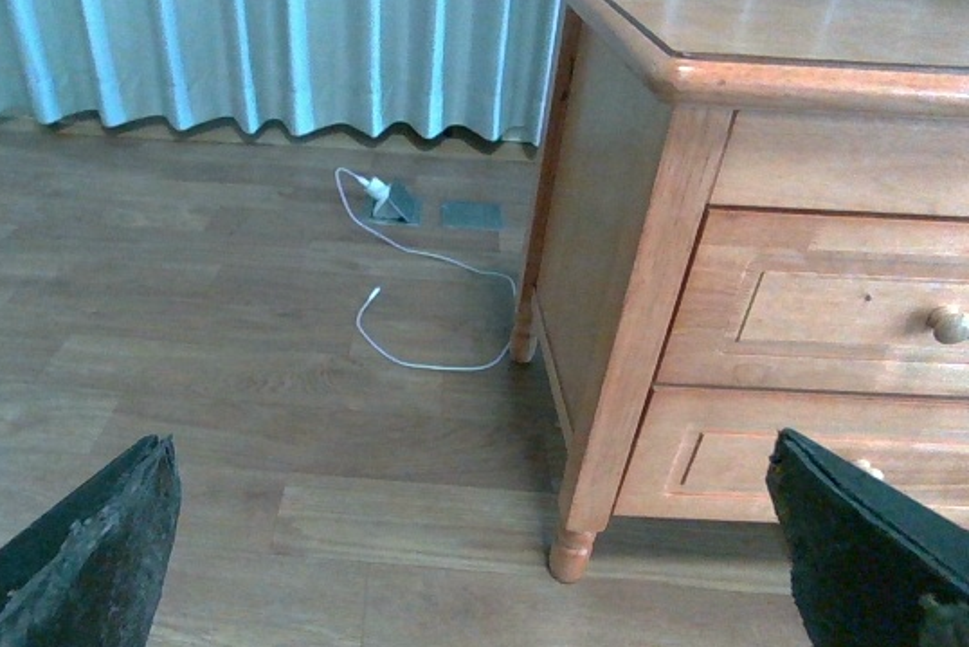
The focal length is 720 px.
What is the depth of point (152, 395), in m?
0.938
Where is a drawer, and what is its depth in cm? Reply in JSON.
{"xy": [798, 301], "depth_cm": 50.3}
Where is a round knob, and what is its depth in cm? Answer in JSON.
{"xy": [946, 321], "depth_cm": 50.0}
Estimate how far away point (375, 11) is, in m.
1.509
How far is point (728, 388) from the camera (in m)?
0.548
